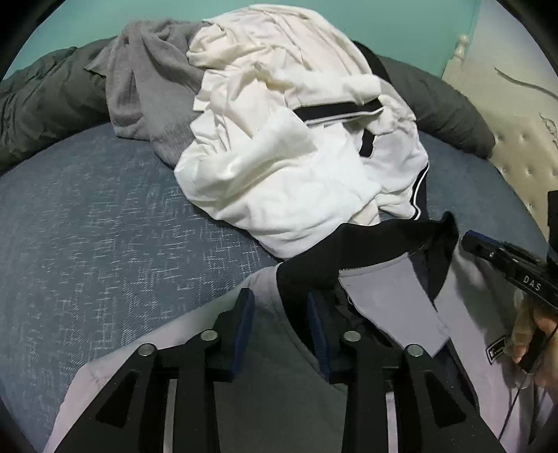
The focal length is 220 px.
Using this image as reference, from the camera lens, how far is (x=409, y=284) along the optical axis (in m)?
0.166

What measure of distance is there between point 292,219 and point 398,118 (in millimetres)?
271

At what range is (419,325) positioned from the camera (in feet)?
0.460

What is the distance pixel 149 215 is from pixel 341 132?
196 mm

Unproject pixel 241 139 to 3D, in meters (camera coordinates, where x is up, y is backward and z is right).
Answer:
(0.073, -0.150, -0.029)

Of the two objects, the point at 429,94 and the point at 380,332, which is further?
the point at 429,94

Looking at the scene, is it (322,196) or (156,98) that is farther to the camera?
(156,98)

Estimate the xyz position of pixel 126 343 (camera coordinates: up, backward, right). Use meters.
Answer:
(-0.073, -0.103, -0.103)

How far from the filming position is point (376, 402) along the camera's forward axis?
43mm

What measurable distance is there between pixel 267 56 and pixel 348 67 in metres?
0.126

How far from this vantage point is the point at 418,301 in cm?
15.6

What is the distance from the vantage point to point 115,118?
0.732ft

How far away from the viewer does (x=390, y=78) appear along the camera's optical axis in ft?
1.168

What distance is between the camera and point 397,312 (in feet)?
0.479

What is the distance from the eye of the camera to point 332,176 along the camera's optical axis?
0.152 meters

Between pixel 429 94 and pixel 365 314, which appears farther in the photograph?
pixel 429 94

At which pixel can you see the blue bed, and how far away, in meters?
(104, 226), 0.152 meters

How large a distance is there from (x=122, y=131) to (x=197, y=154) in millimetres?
187

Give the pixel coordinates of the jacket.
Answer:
(467, 313)
